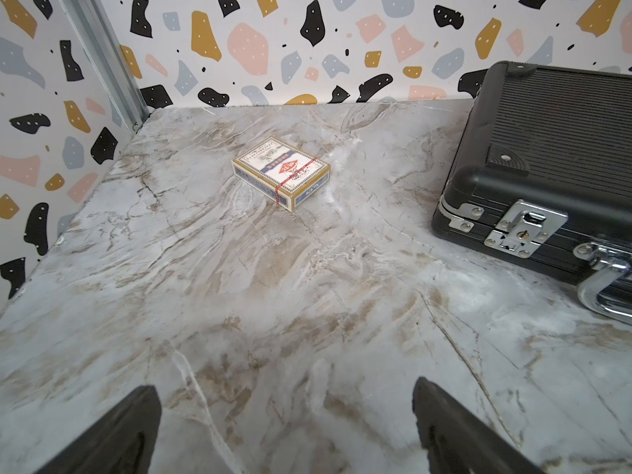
(1) Judging from the image, how far is the boxed card deck near 281,172 from the black hard case near 568,164?
[1] 38.1 centimetres [2] 20.6 centimetres [3] 70.4 centimetres
Solution: [2] 20.6 centimetres
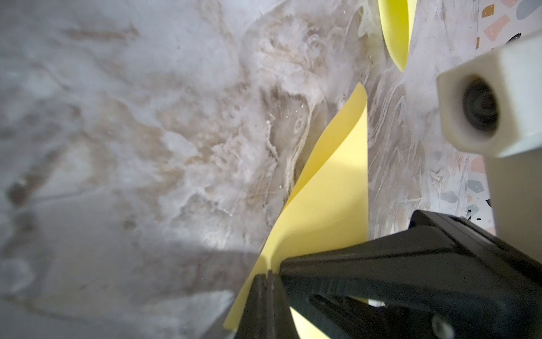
(2) Judging from the image, how far is point 216,292 from point 150,169?
[1] 3.1 centimetres [2] 5.6 centimetres
Solution: [2] 5.6 centimetres
